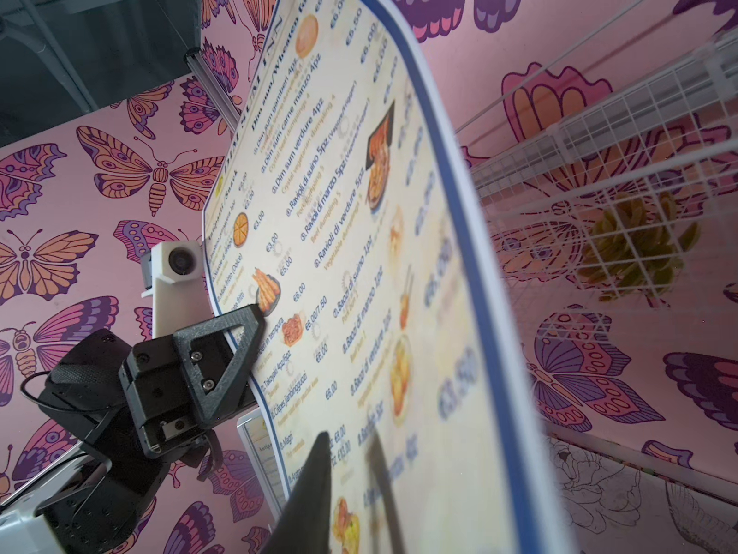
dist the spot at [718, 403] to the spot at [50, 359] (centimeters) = 101.8
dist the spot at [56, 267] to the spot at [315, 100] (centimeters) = 77.1
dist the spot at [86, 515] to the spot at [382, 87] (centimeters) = 35.3
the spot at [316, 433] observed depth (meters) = 0.161
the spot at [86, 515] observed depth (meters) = 0.238
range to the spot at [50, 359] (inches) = 23.2
